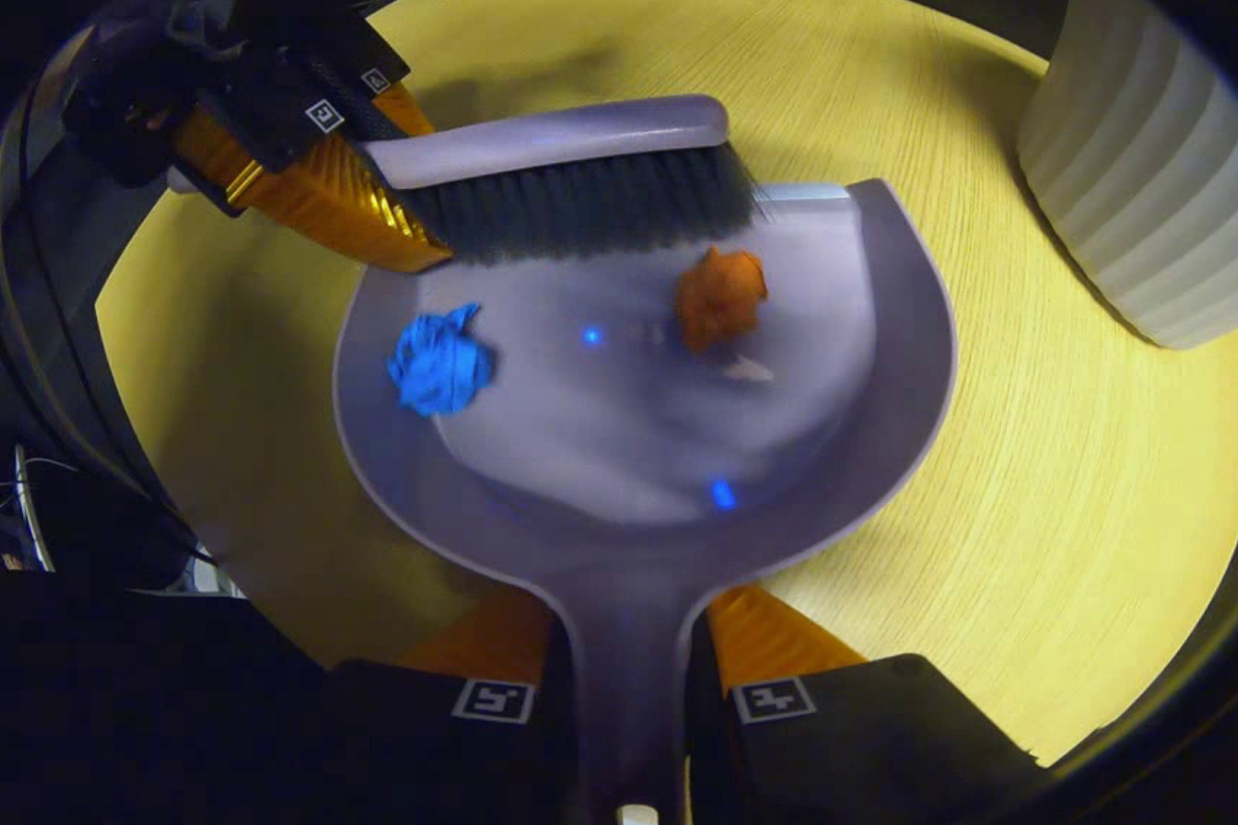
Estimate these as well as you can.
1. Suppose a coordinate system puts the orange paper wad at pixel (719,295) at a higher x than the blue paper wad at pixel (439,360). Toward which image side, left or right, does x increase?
right
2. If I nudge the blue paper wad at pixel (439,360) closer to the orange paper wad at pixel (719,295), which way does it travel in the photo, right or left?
right
